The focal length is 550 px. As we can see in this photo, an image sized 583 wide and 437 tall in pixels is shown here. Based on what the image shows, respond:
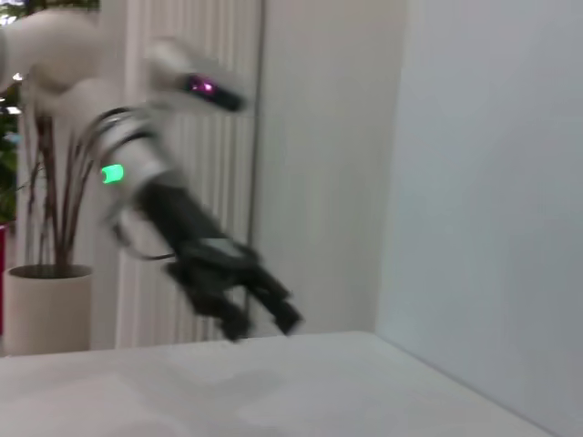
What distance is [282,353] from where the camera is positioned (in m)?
0.711

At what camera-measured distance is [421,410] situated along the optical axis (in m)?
0.562

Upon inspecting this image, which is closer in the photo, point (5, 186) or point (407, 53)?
point (407, 53)

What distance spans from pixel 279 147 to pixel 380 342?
37.34 inches

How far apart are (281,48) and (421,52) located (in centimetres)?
93.4

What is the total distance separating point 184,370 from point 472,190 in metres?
0.394

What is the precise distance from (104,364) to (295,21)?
1.146 metres

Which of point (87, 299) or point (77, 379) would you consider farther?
point (87, 299)

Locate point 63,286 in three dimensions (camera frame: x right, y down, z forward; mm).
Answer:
(-861, 245, 2047)

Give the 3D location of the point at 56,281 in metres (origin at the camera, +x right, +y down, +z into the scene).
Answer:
(-0.881, 0.228, 2.038)

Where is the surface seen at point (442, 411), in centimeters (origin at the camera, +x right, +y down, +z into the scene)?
(14.7, 19.4, 56.5)

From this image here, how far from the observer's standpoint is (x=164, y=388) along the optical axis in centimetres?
58.6

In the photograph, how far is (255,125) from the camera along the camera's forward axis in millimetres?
1818

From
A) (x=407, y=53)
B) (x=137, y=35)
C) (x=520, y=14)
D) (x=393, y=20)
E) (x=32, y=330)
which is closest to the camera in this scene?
(x=520, y=14)

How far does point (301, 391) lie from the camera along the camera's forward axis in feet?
1.952

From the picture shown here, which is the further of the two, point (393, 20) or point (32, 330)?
point (32, 330)

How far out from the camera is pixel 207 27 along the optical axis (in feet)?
5.286

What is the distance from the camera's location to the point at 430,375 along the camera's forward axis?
66.3cm

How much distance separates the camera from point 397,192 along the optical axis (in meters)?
0.790

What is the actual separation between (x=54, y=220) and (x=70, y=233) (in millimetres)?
81

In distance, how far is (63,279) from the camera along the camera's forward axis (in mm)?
2050

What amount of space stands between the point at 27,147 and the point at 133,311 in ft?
3.487

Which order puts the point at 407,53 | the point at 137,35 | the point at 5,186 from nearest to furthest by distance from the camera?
the point at 407,53 < the point at 137,35 < the point at 5,186
